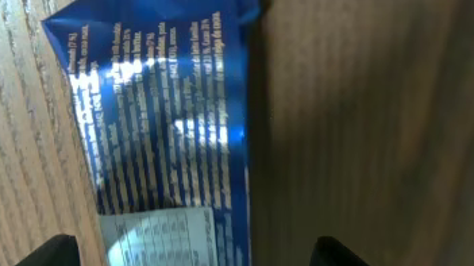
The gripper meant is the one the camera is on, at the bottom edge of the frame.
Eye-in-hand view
### What side-to-side motion aligns the claw with the blue packet? Use mm.
left 7 mm

